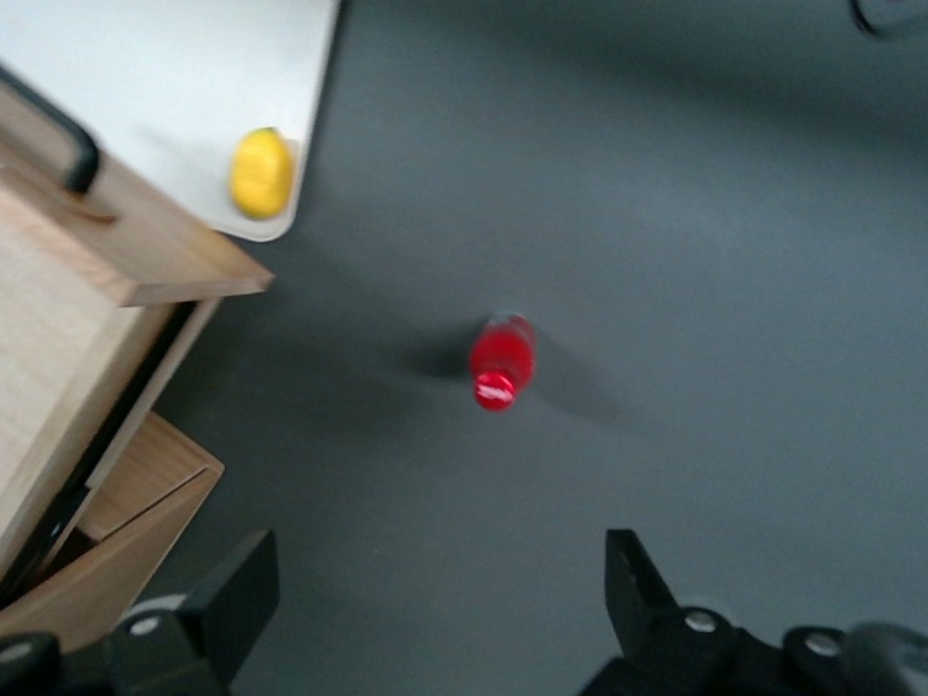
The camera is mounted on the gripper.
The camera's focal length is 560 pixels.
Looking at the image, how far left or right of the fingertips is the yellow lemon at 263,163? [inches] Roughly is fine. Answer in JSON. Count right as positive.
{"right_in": -7}
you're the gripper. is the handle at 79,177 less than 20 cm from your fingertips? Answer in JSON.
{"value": false}
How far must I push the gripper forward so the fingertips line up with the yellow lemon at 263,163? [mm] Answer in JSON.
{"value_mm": 372}
